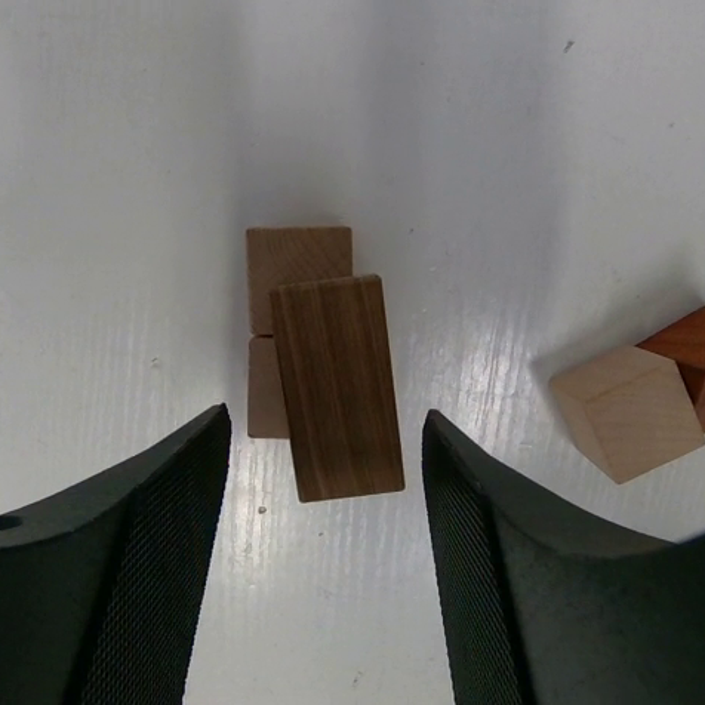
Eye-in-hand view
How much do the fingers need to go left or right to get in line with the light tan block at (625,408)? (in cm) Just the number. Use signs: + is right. 8.9
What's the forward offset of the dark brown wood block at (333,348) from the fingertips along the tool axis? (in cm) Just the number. 1.6
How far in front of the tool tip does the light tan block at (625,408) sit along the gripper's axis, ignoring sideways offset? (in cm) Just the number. 1.6
